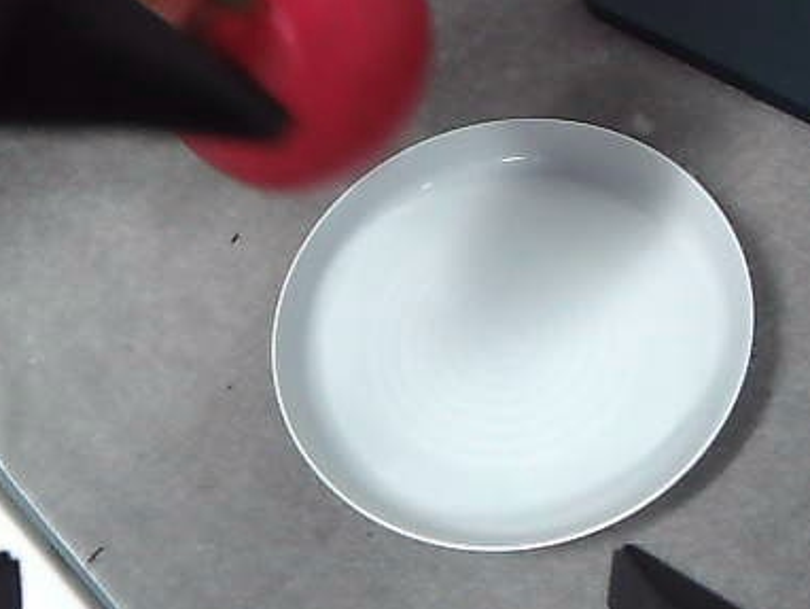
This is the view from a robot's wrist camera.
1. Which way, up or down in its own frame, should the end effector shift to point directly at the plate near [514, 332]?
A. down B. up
A
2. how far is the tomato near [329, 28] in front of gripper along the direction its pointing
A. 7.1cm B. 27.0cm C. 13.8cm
C
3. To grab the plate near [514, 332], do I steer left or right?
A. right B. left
A
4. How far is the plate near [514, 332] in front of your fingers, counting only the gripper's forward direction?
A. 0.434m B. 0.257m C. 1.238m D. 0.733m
B
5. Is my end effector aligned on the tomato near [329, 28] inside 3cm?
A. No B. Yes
A
